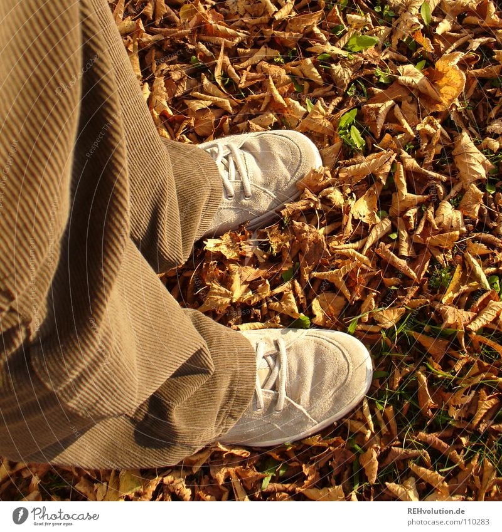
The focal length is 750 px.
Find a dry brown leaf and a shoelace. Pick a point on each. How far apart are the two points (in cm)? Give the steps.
Dry brown leaf: at (470, 160), depth ≈ 84.0 cm
Shoelace: at (274, 375), depth ≈ 80.1 cm
Difference across the image ≈ 32.0 cm
Depth difference = 84.0 − 80.1 = 3.9 cm
Distance = √(difference across the image² + depth difference²) = √(32.0² + 3.9²) = 32.2 cm
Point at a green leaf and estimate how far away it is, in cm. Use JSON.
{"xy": [361, 42], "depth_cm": 89.1}
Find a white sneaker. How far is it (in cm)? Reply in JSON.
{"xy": [301, 384], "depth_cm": 80.0}
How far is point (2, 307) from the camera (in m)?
0.56
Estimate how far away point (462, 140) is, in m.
0.85
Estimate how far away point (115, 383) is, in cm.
62.0
